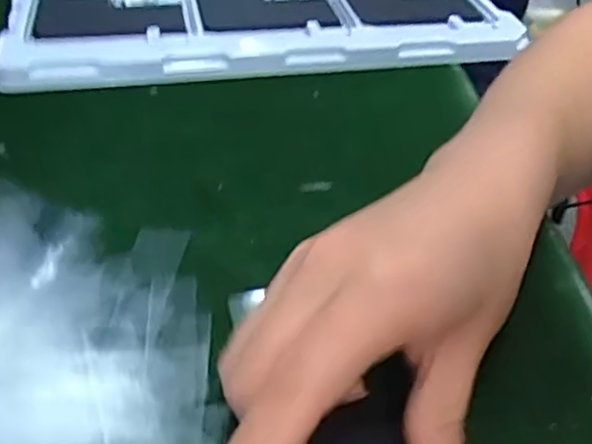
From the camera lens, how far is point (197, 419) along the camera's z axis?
0.224m

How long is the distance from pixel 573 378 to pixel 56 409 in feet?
0.570

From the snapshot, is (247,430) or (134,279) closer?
(247,430)

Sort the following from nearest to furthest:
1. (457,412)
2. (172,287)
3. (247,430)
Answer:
(247,430) < (457,412) < (172,287)

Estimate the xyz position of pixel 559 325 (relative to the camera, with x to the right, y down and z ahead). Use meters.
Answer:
(0.101, 0.040, 0.256)

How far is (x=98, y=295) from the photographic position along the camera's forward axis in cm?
26.2

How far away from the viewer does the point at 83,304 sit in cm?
25.9

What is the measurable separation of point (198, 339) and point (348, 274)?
0.078 metres

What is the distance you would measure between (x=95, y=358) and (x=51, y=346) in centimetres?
1.6

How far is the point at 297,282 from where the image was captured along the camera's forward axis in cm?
20.6

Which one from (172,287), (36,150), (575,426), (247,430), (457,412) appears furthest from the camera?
(36,150)

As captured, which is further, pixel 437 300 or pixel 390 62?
pixel 390 62

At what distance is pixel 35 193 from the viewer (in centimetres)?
31.1

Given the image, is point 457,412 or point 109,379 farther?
point 109,379

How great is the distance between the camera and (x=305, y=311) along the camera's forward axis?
0.637 ft

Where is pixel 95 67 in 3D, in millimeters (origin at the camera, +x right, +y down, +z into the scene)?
(-109, -84, 377)

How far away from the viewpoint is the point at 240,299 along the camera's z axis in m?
0.264

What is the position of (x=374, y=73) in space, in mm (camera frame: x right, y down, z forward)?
(48, -91, 413)

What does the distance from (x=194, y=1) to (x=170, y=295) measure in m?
0.267

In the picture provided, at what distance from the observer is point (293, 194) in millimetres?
316

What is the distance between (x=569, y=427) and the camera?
0.733ft

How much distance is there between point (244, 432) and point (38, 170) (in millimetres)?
197

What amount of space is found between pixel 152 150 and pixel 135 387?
14.6 cm
